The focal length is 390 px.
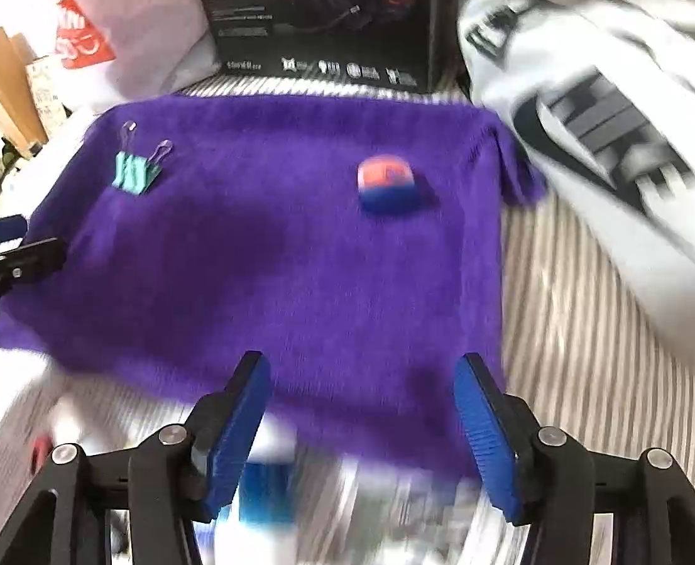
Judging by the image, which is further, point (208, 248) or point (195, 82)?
point (195, 82)

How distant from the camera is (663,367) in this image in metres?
0.164

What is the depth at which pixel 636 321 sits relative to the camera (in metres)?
0.179

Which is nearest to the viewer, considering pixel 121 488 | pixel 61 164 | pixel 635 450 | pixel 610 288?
pixel 121 488

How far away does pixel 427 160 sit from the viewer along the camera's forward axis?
237mm

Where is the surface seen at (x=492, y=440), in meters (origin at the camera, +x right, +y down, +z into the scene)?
(0.032, 0.036, 0.078)

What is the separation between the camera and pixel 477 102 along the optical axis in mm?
251

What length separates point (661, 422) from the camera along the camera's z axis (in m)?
0.150

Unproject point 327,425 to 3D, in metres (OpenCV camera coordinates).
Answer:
(-0.008, 0.055, 0.142)

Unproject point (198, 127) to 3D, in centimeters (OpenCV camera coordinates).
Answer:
(-12.0, -12.2, 27.4)

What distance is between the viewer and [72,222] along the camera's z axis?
253 mm

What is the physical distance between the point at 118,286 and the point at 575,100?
297mm

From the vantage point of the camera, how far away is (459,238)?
0.212 m

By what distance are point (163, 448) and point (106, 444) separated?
0.160 meters

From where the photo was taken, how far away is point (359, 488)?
0.526 feet

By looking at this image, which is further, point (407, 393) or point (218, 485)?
point (407, 393)

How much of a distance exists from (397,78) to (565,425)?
275 millimetres

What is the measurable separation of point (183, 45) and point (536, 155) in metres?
0.322

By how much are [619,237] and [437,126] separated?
0.428 feet

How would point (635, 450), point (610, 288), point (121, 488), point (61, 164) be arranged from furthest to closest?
point (61, 164) → point (610, 288) → point (635, 450) → point (121, 488)

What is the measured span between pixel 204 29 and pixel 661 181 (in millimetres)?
383

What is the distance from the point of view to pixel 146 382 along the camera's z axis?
0.160 meters

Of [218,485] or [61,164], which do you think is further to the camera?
[61,164]
